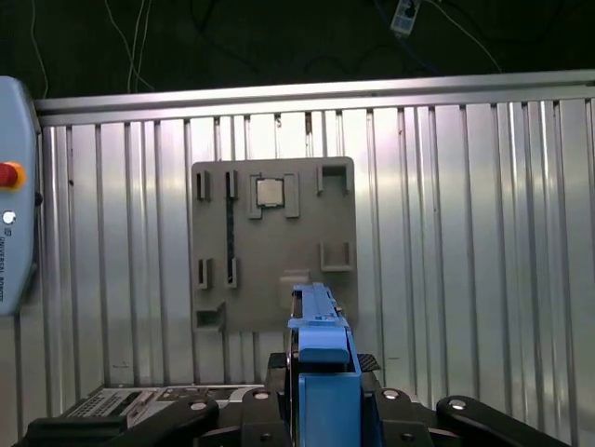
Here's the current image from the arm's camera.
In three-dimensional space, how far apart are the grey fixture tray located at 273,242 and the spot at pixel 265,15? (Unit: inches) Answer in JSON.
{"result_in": 45.8}
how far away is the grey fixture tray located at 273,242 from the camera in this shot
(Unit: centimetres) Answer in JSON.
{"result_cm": 46.9}
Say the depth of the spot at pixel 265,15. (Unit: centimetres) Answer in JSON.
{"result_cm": 132.0}
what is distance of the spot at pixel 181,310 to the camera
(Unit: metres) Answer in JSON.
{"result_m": 0.478}
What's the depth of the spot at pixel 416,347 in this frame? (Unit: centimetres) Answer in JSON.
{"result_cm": 46.9}
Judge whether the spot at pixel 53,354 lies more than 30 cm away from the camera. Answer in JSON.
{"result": true}
